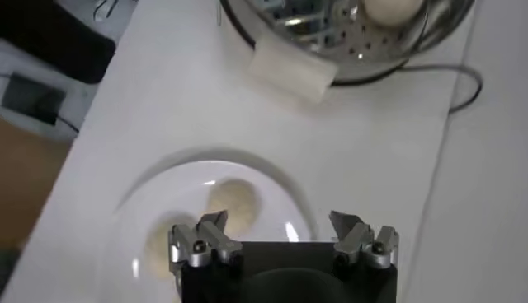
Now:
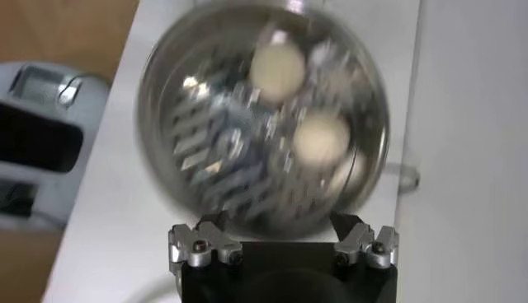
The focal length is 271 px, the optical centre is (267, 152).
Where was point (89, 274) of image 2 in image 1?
[119, 133]
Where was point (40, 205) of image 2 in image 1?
[65, 112]
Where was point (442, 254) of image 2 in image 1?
[490, 181]
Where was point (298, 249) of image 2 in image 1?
on the gripper
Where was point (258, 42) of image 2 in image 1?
out of view
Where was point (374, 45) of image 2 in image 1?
out of view
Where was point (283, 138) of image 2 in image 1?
out of view
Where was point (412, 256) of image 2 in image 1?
[458, 177]
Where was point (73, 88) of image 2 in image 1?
[109, 5]
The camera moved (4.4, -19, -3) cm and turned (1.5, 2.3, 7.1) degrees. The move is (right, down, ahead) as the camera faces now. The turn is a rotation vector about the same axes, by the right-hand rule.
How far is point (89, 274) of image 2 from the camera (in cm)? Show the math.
In image 1: (119, 133)
Lens distortion: small
Corrected for the turn = (119, 133) rotated by (-1.5, -2.3, -7.1) degrees = (104, 159)
Parallax in y = 159 - 274 = -115 px
Pixels from centre = 159 - 152 = 7 px
Depth = (focal length * move down - pixels from centre * move ahead) / parallax = (271 * (-19) - 7 * (-3)) / (-115) = (-5149 - (-21)) / (-115) = -5128 / (-115) = 44.6 cm
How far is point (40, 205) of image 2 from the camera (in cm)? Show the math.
In image 1: (65, 112)
Lens distortion: small
Corrected for the turn = (65, 112) rotated by (-1.5, -2.3, -7.1) degrees = (45, 145)
Parallax in y = 145 - 205 = -60 px
Pixels from centre = 145 - 152 = -7 px
Depth = (focal length * move down - pixels from centre * move ahead) / parallax = (271 * (-19) - (-7) * (-3)) / (-60) = (-5149 - 21) / (-60) = -5170 / (-60) = 86.2 cm
